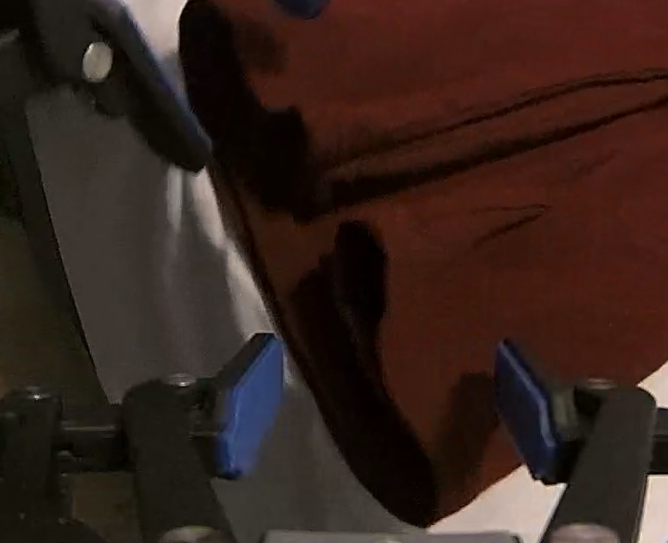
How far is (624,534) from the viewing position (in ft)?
0.193

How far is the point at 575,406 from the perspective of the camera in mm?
94

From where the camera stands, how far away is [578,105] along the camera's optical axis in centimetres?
22.9

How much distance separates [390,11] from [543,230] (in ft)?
0.308

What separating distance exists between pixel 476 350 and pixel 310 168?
7.0 cm

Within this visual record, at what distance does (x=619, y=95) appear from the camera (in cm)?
23.5

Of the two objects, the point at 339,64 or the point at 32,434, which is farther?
the point at 339,64

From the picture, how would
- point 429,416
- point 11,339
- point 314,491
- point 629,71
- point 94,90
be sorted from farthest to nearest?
point 11,339 → point 629,71 → point 314,491 → point 429,416 → point 94,90

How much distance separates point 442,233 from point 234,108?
0.231ft

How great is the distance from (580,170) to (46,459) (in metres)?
0.200

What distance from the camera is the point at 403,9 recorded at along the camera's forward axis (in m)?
0.217

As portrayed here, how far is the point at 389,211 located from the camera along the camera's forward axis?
0.194 m

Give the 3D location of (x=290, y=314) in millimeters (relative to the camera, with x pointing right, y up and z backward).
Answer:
(-11, -11, -165)

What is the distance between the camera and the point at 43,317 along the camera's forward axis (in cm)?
62.1

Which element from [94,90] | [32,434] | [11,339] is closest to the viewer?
[32,434]

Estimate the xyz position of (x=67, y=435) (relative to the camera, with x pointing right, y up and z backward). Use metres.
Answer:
(-0.036, -0.022, -0.082)

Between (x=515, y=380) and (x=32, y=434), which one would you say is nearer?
(x=32, y=434)

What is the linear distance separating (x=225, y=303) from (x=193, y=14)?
8.7 cm

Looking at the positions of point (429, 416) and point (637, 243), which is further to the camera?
point (637, 243)

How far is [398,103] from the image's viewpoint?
0.656 feet

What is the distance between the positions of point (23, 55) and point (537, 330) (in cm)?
13.5

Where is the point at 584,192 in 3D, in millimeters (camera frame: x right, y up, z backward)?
(82, 25, -207)

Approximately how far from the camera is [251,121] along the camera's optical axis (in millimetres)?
189
